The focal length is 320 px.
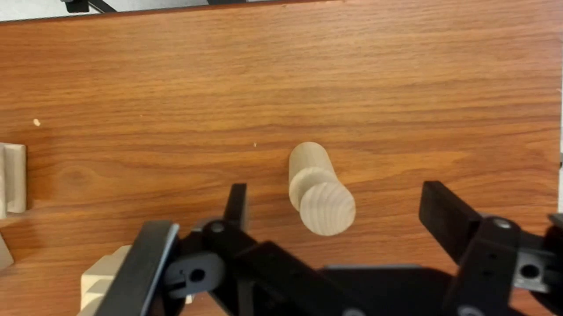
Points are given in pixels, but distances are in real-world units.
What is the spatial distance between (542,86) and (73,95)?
1.180 feet

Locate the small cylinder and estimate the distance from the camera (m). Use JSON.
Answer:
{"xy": [327, 209], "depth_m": 0.166}

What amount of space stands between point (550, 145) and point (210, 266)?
0.286 metres

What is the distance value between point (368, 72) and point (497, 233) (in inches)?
6.46

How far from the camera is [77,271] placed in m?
0.262

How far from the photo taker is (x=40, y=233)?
257 mm

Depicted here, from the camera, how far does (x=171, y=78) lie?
0.796ft

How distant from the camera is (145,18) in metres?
0.236

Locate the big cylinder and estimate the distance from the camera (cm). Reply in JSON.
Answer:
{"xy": [309, 158], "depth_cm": 21.3}

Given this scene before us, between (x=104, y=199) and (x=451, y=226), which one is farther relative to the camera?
(x=104, y=199)

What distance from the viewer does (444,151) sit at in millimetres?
258

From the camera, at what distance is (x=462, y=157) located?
0.851 ft

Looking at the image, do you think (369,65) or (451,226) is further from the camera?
(369,65)

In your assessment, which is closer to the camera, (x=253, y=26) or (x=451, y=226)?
(x=451, y=226)

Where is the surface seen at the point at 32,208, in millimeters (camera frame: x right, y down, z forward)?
(-197, 39, 254)

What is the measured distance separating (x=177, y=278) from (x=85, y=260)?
203 mm

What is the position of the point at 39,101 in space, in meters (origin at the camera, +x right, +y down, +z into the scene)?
(-0.182, -0.044, 0.243)

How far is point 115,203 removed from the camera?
10.06 inches

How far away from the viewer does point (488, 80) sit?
0.251 metres
